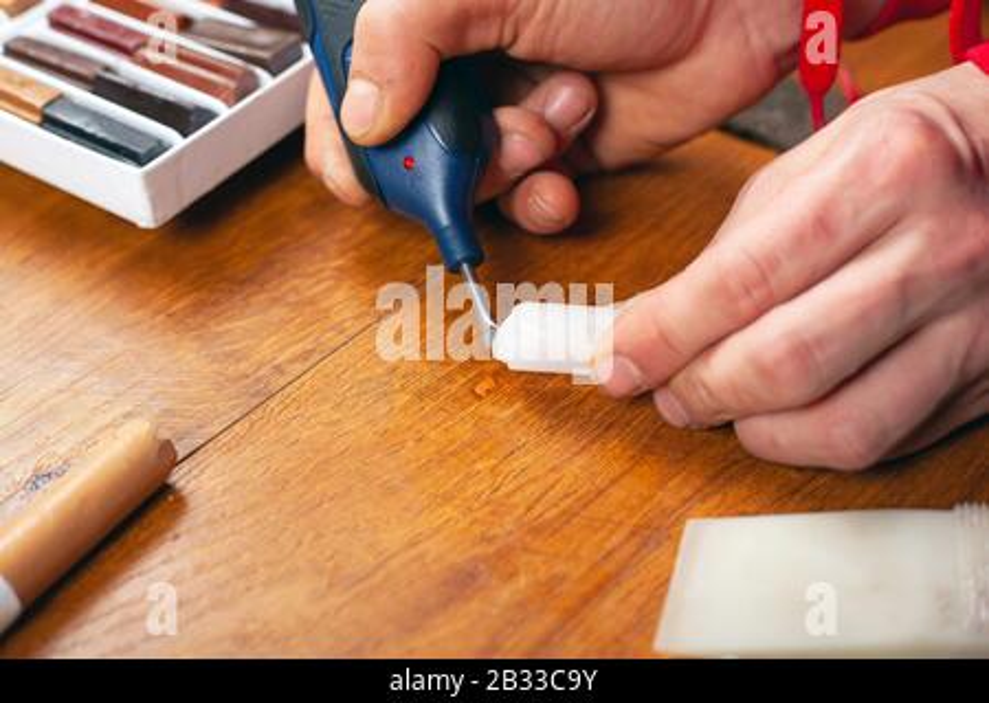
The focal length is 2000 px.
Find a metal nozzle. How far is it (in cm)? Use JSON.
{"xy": [480, 302], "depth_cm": 55.2}
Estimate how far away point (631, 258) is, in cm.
57.8
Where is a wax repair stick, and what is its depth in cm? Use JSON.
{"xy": [552, 337], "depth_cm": 53.2}
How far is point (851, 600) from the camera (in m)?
0.476
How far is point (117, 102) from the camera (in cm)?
59.9
